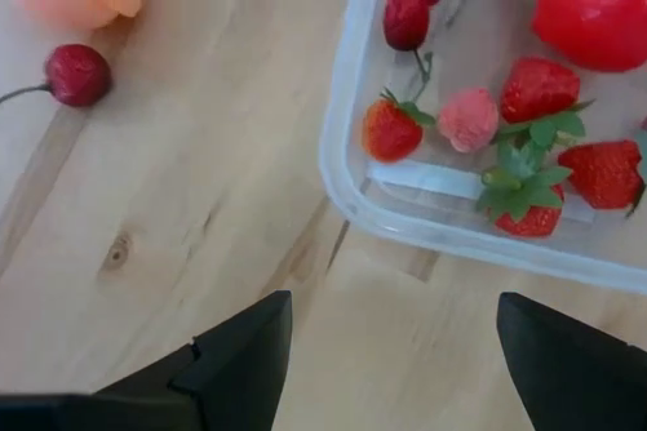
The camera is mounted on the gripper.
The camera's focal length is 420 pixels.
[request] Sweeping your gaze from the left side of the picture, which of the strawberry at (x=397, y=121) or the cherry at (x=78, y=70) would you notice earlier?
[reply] The cherry.
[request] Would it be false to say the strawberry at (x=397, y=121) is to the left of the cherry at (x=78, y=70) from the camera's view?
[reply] Yes.
